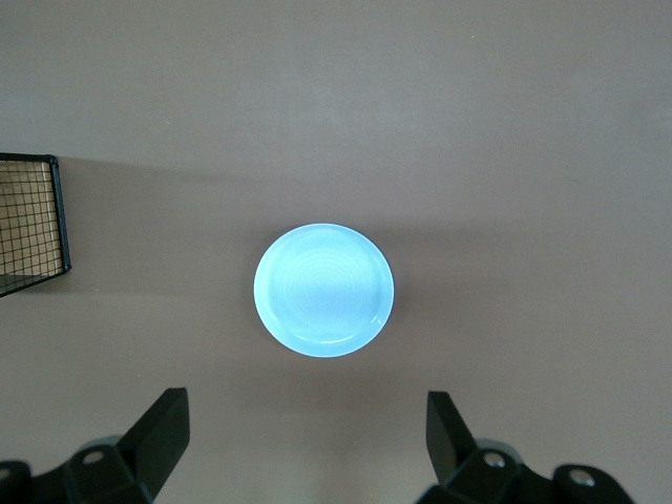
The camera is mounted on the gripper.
### For this image, is pixel x=113, y=422 less than 120 cm away from the camera? Reply YES or NO.
YES

### What's the distance to pixel x=119, y=349 from the camera position? [cm] Round it.
~59 cm

### Estimate the distance from the camera to pixel x=545, y=161. [cm] Round it.
~52 cm

### What's the distance to pixel x=318, y=310 from the camera position? [cm] Round it.
~56 cm

